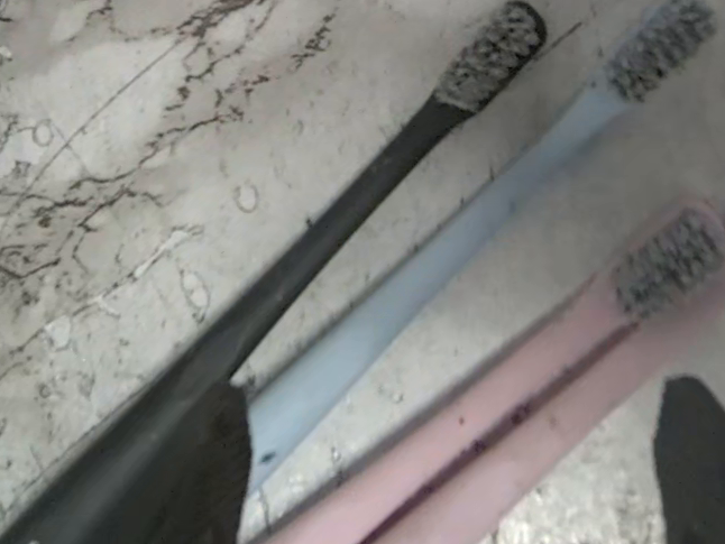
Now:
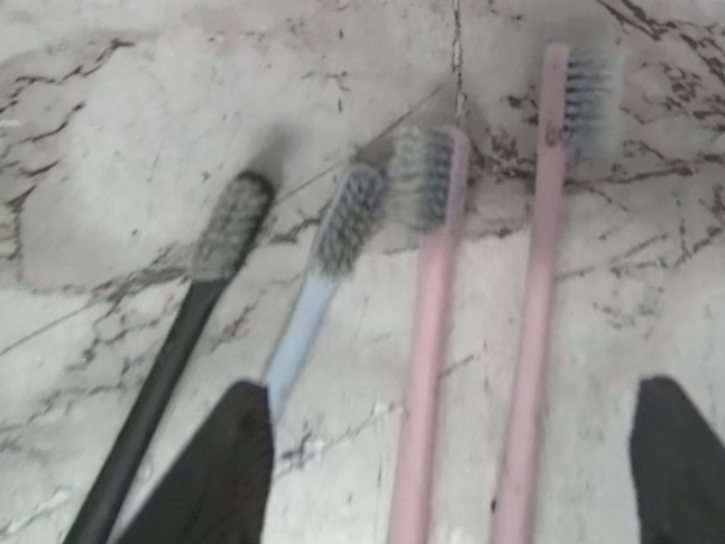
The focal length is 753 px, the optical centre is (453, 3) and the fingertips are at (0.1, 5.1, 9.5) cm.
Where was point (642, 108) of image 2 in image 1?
out of view
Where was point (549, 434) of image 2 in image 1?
[686, 99]
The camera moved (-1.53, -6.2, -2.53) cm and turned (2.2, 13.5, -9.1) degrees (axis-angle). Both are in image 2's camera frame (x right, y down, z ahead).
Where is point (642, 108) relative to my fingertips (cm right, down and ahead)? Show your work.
In image 1: out of view, so can't triangulate
Depth by eye: about 17.0 cm
Right of the camera: about 4.3 cm
Down from the camera: about 2.2 cm
Offset = (right, down, depth) - fingertips = (4.3, 2.2, 17.0) - (0.1, 5.1, 9.5) = (4.2, -2.9, 7.5) cm
Between the fingers? no
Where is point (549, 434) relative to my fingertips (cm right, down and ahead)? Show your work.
In image 1: (686, 99)
Lens distortion: small, but non-square pixels can throw off triangulation
Depth by eye: about 16.1 cm
Right of the camera: about 2.1 cm
Down from the camera: about 8.6 cm
Offset = (right, down, depth) - fingertips = (2.1, 8.6, 16.1) - (0.1, 5.1, 9.5) = (2.0, 3.5, 6.6) cm
Between the fingers? no
